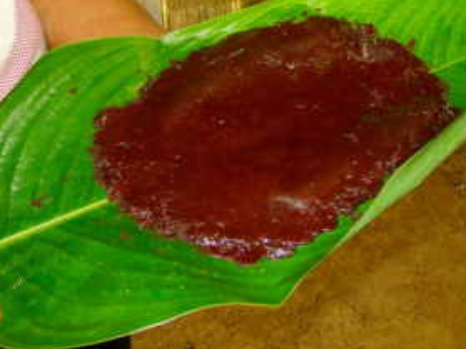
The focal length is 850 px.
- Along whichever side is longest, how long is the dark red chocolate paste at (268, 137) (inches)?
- 11.6 in
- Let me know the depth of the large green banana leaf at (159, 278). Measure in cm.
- 65.5 cm
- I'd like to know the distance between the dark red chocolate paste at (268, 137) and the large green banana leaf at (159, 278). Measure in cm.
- 14.7 cm
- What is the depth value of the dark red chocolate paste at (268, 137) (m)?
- 0.709 m
